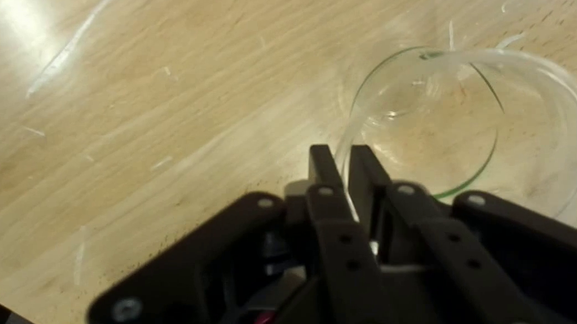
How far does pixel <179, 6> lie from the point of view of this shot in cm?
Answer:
21.1cm.
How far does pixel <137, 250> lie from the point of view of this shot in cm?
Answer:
29.3cm.
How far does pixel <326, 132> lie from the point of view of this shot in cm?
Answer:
25.9cm.
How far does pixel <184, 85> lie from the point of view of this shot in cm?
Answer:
23.3cm.
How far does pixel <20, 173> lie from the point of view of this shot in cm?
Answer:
25.0cm.
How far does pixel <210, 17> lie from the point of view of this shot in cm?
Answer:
21.6cm.
